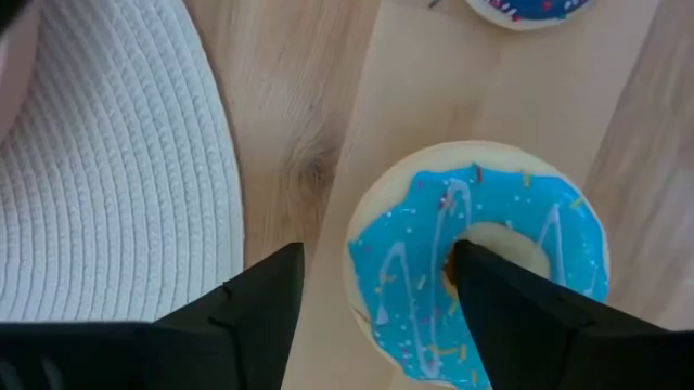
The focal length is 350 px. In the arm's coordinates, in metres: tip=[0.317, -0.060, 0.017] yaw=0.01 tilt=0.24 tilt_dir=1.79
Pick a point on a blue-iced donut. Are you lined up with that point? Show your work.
Blue-iced donut: at (423, 260)
Where the gripper would land: (382, 260)
Error right in the picture ≈ 0.012 m
Error up in the picture ≈ 0.001 m
Picture right, in the arm's axes = (cos(yaw), sin(yaw)) = (cos(0.01), sin(0.01)) = (1.000, 0.010)
Picture up, in the arm's axes = (-sin(yaw), cos(yaw)) = (-0.010, 1.000)
Move = error right × picture right + error up × picture up = 0.012 × (1.000, 0.010) + 0.001 × (-0.010, 1.000) = (0.012, 0.001) m
New position = tip + move = (0.317, -0.060) + (0.012, 0.001) = (0.329, -0.059) m
Distance to move = √(0.012² + 0.001²) = 0.012 m
Lined up (within 0.02 m)? 0.012 < 0.02, so yes
